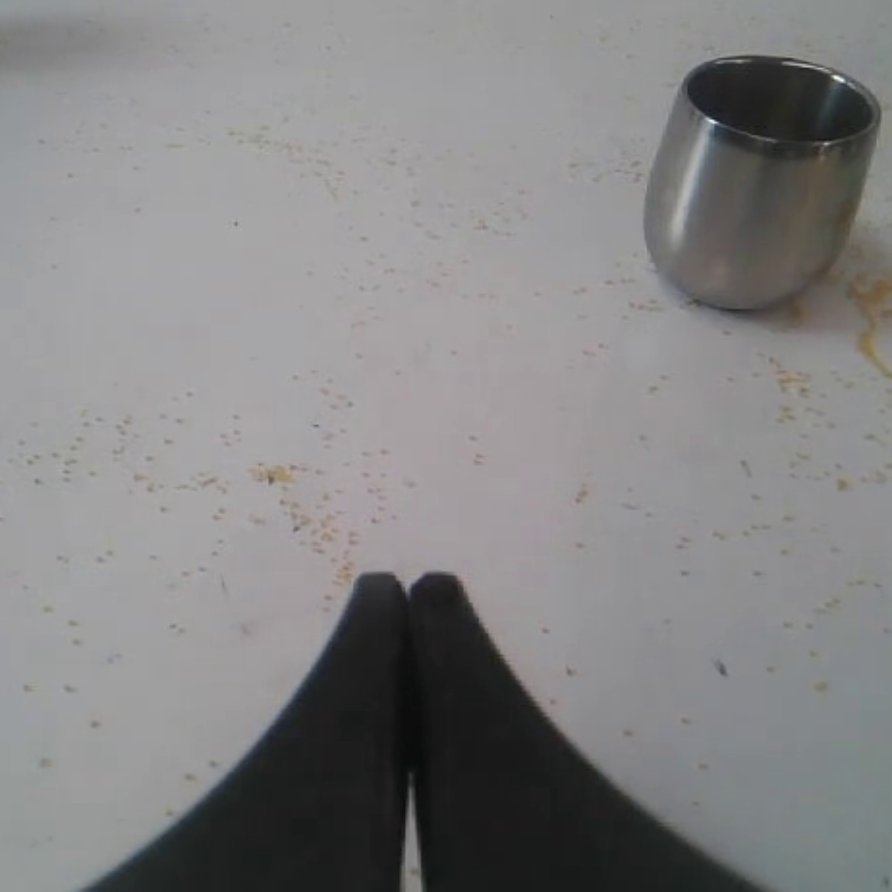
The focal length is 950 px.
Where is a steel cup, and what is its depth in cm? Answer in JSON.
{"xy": [757, 180], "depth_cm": 32.6}
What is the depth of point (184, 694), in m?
0.244
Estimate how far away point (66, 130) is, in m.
0.485
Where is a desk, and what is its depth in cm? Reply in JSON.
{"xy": [128, 317], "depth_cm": 36.6}
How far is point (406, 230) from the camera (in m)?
0.413
